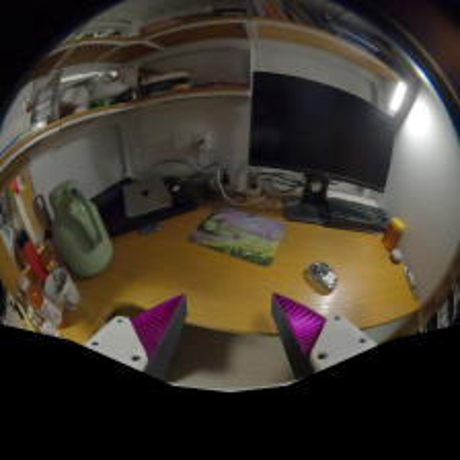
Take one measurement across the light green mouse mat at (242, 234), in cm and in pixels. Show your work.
Actual size ≈ 26.2 cm
Opposite edges: (203, 221), (277, 246)
Size in the image = √((277 − 203)² + (246 − 221)²) = 78 px
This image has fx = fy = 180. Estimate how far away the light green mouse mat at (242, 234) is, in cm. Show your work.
Depth = focal length × actual size ÷ size in the image = 180 × 26.2 ÷ 78 = 60.5 cm
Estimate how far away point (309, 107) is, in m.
0.415
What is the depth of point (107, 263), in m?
0.441
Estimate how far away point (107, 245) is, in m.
0.420
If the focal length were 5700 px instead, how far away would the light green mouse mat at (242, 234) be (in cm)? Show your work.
Depth = focal length × actual size ÷ size in the image = 5700 × 26.2 ÷ 78 = 1914.6 cm
